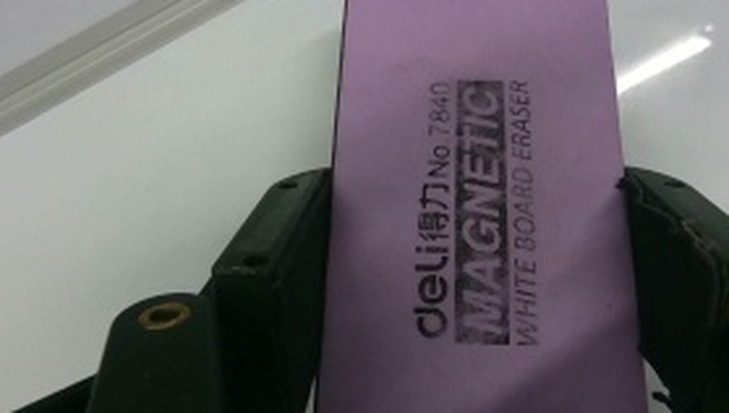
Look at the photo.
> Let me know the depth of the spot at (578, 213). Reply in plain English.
From the lens, the spot at (578, 213) is about 8.4 centimetres away.
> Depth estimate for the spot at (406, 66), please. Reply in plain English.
From where the picture was taken, the spot at (406, 66) is about 9.5 centimetres away.
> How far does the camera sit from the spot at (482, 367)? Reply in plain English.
Relative to the camera, the spot at (482, 367) sits at a depth of 7.9 centimetres.
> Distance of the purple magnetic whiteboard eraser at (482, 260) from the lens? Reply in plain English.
The purple magnetic whiteboard eraser at (482, 260) appears at a camera distance of 8.3 centimetres.
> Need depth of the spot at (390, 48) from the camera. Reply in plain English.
The z-distance from the camera to the spot at (390, 48) is 9.6 centimetres.
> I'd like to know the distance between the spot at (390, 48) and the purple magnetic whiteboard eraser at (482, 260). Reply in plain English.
The estimated distance from the purple magnetic whiteboard eraser at (482, 260) to the spot at (390, 48) is 4.0 centimetres.
